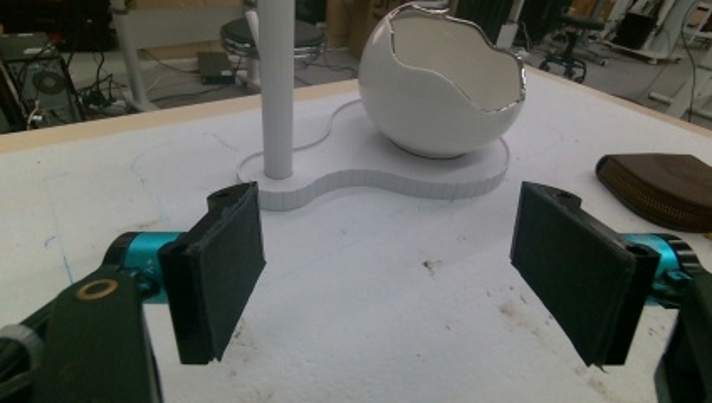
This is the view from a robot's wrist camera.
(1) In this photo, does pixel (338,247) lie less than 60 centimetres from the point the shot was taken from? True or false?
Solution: true
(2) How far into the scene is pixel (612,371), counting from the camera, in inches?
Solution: 7.2 inches
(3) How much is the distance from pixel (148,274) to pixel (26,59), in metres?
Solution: 1.566 metres
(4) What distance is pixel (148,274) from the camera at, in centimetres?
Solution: 7.6 centimetres
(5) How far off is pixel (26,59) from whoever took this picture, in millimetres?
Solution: 1166 millimetres
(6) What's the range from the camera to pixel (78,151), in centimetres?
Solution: 27.9 centimetres
